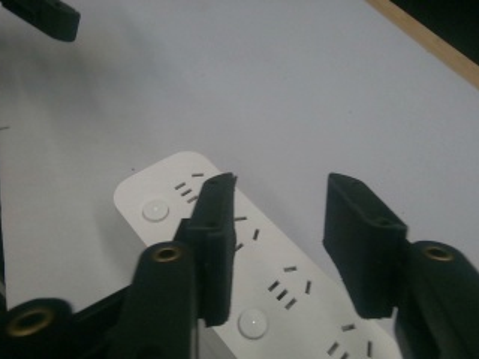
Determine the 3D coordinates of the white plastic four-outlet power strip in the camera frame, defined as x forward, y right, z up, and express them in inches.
(6.6, 1.0, -2.9)
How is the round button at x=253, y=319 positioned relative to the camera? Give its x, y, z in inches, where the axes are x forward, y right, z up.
(6.5, 0.2, -2.8)
